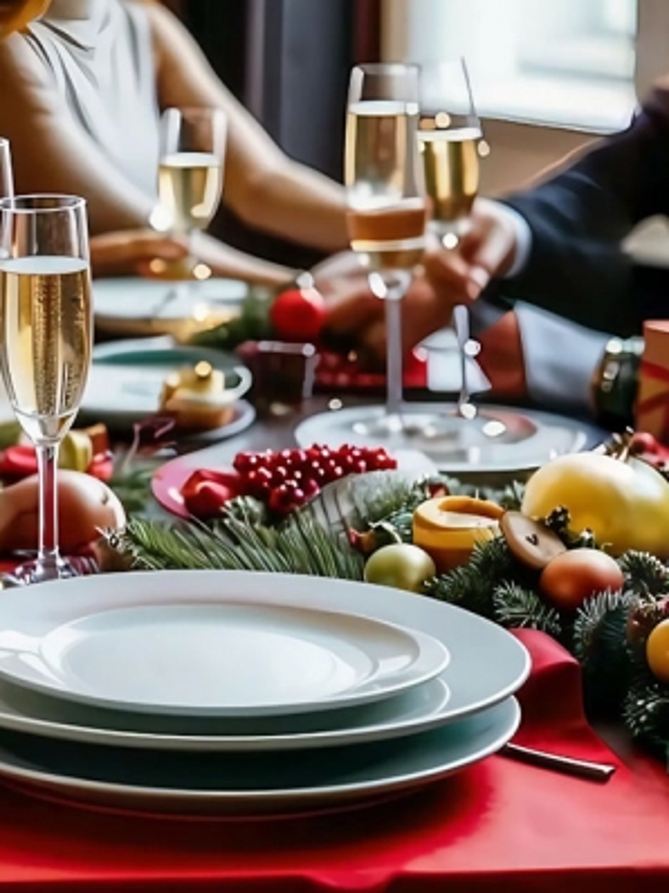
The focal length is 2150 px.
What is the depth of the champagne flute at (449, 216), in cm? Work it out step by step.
Edges: (424, 66), (474, 416)
Physical size ~ 29.1 cm
Size in pixels = sqrt((474 - 424)**2 + (416 - 66)**2) = 354 px
Distance from the camera = focal length * physical size / size in pixels = 2150 * 29.1 / 354 = 176.7 cm
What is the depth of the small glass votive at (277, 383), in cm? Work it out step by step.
Edges: (238, 354), (317, 354)
Physical size ~ 6.6 cm
Size in pixels = 317 - 238 = 79 px
Distance from the camera = focal length * physical size / size in pixels = 2150 * 6.6 / 79 = 179.6 cm
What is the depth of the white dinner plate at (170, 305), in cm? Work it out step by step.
Edges: (93, 305), (242, 305)
Physical size ~ 15.0 cm
Size in pixels = 242 - 93 = 149 px
Distance from the camera = focal length * physical size / size in pixels = 2150 * 15.0 / 149 = 216.4 cm
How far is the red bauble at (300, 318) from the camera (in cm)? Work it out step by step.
Edges: (268, 315), (325, 315)
Physical size ~ 5.1 cm
Size in pixels = 325 - 268 = 57 px
Distance from the camera = focal length * physical size / size in pixels = 2150 * 5.1 / 57 = 192.4 cm
